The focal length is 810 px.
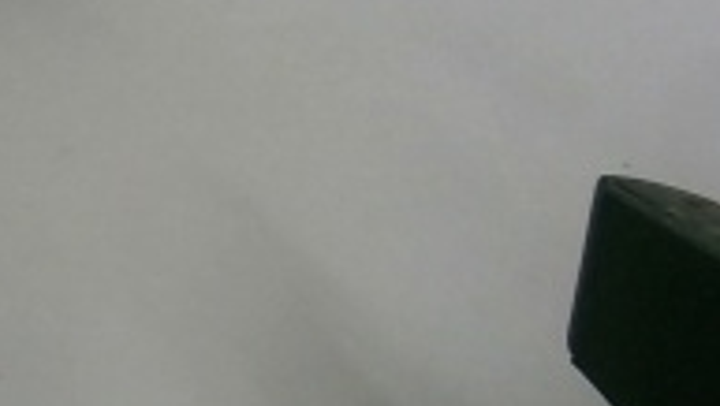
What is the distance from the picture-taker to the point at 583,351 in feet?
0.348

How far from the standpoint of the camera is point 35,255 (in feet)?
0.591

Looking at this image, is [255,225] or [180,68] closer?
[255,225]

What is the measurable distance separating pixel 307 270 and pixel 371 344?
22 millimetres

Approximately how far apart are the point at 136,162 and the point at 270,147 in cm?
3.3

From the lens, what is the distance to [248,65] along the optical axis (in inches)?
8.23

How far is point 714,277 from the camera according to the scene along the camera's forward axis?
87mm

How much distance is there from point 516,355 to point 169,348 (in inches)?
2.70

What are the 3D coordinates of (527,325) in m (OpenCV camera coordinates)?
(0.031, 0.024, 0.164)

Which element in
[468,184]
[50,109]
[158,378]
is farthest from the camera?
[50,109]

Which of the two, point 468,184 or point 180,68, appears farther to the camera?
point 180,68

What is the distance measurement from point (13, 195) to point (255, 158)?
62mm

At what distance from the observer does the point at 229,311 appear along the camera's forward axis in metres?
0.169

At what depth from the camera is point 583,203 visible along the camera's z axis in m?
0.180

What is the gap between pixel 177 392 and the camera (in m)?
0.159

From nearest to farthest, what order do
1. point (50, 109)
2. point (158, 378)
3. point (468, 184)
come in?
1. point (158, 378)
2. point (468, 184)
3. point (50, 109)

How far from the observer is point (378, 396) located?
0.157 m

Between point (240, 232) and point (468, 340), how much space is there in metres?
0.054

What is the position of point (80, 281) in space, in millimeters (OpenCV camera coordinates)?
(-63, 18, 175)

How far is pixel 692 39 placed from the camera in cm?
20.3

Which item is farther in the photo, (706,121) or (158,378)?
(706,121)

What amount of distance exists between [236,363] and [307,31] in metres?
0.093

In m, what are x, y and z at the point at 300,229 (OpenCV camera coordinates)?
(-0.014, 0.006, 0.180)
